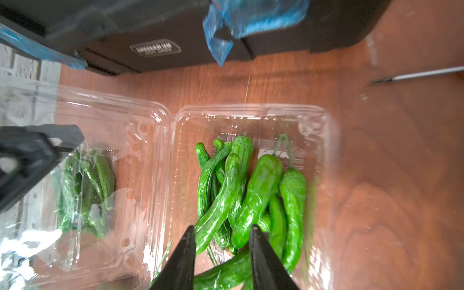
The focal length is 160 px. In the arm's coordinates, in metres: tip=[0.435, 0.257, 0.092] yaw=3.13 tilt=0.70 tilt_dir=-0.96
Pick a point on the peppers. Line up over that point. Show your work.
Peppers: pixel (250, 188)
Spot straight below the gripper: (249, 215)
Offset right in the image ~ 0.001 m
Offset up in the image ~ 0.020 m
Image right, in the arm's axes = (cos(yaw), sin(yaw)) = (cos(3.13), sin(3.13)) = (-1.000, 0.012)
Image up, in the arm's axes = (-sin(yaw), cos(yaw)) = (-0.012, -1.000)
Move = offset right * image right + offset up * image up = 0.001 * (-1.000, 0.012) + 0.020 * (-0.012, -1.000) = (-0.001, -0.020) m
Target = tip + move = (0.435, 0.257) + (-0.001, -0.020) = (0.434, 0.237) m
Distance to move = sqrt((-0.001)**2 + (-0.020)**2) = 0.02002 m
Lined up before moving (within 0.02 m)? 0.02002 >= 0.02, so no
